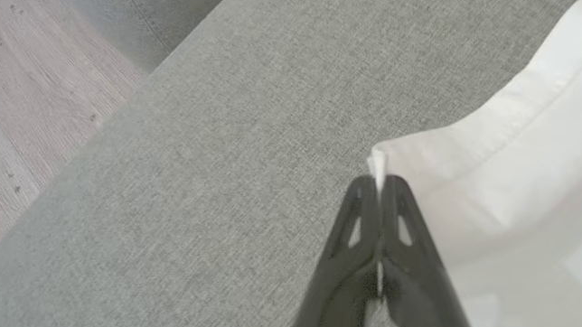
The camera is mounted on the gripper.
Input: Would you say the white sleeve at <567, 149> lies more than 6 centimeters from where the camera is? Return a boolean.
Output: True
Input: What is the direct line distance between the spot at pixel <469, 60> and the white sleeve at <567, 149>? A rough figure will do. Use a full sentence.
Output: The 3D distance between the spot at pixel <469, 60> and the white sleeve at <567, 149> comes to 5 centimeters.
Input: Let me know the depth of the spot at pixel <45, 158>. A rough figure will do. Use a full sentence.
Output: From the viewpoint of this photo, the spot at pixel <45, 158> is 77 centimeters away.
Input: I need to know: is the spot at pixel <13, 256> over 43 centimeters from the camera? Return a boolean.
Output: False
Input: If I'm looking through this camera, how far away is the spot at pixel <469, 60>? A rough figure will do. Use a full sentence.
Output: The camera is separated from the spot at pixel <469, 60> by 16 centimeters.
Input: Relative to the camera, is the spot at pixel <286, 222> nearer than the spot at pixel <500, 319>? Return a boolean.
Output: False
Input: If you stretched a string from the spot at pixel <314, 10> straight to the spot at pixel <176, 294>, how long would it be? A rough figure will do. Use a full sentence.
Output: The estimated distance from the spot at pixel <176, 294> to the spot at pixel <314, 10> is 13 centimeters.
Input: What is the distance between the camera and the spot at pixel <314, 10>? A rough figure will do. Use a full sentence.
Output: The z-distance from the camera to the spot at pixel <314, 10> is 20 centimeters.
